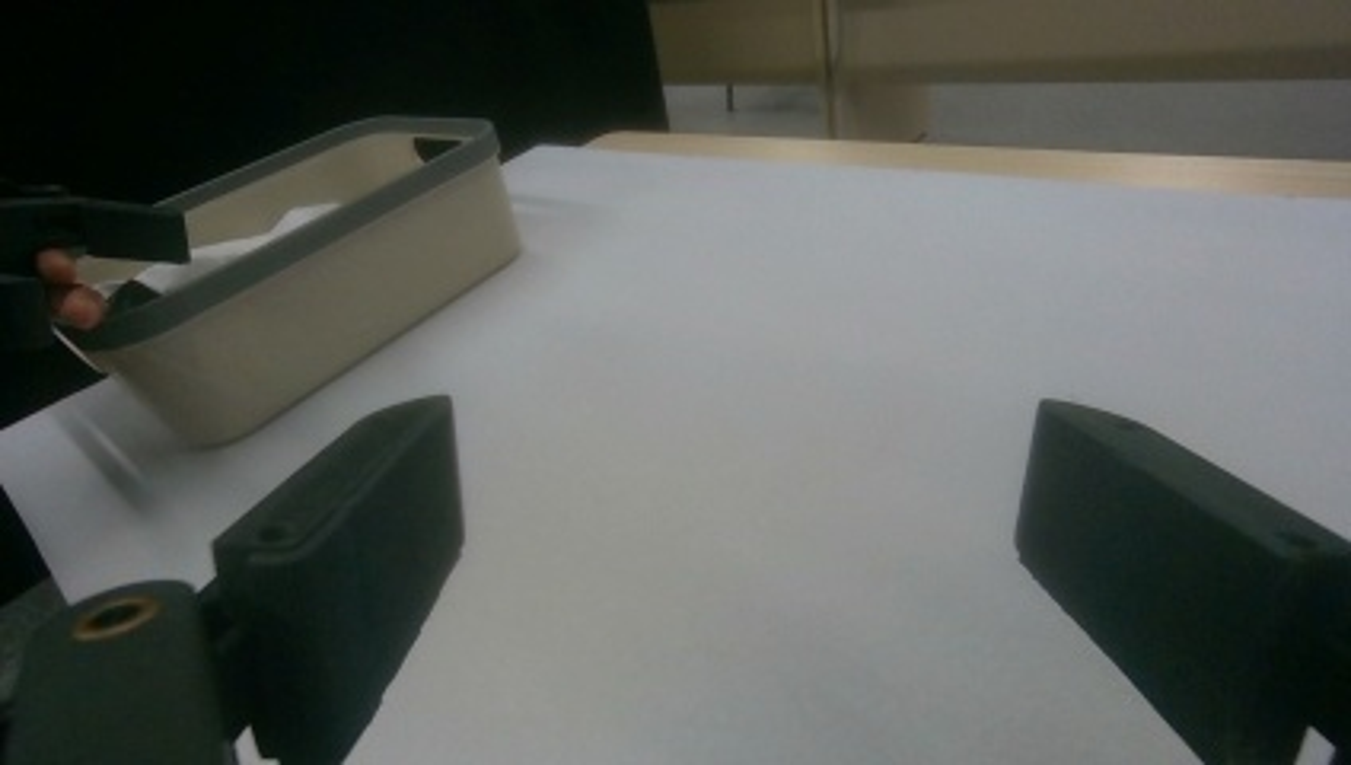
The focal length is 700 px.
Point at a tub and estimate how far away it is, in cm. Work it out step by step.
Location: (320, 304)
Opposite edges: (118, 376), (491, 132)
Size in the image = √((491 - 118)² + (376 - 132)²) = 446 px
True size ≈ 24.7 cm
Depth = focal length · true size / size in the image = 700 · 24.7 / 446 = 38.8 cm
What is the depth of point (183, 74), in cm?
100.6
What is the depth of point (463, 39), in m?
1.214
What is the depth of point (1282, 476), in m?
0.233
